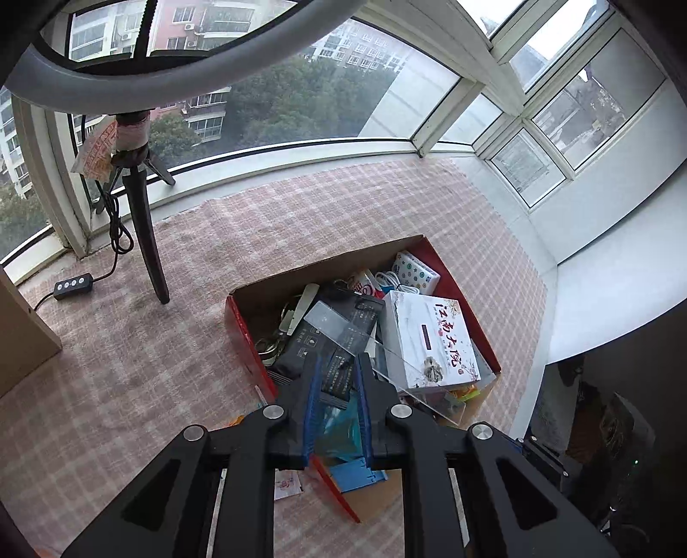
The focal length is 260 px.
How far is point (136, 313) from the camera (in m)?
0.246
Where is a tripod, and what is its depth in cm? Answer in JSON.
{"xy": [142, 206], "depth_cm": 18.9}
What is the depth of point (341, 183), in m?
0.504
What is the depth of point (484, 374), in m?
0.336
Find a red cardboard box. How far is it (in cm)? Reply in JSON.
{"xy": [326, 262], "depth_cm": 29.0}
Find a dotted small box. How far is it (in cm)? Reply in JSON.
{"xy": [417, 271], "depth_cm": 37.9}
